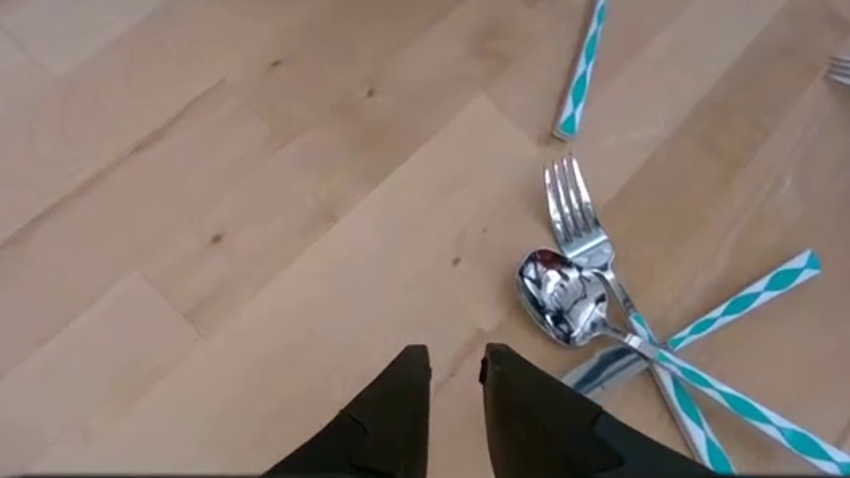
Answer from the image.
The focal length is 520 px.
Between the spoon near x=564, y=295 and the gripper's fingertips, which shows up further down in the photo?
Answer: the gripper's fingertips
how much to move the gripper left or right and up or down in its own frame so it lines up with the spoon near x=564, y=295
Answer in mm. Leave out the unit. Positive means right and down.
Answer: (+63, +37)
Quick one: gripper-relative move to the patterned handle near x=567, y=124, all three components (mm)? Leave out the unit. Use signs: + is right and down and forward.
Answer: (+76, -39, +211)
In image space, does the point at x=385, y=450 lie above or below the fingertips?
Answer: below
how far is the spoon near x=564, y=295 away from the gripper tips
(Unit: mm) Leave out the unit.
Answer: 157
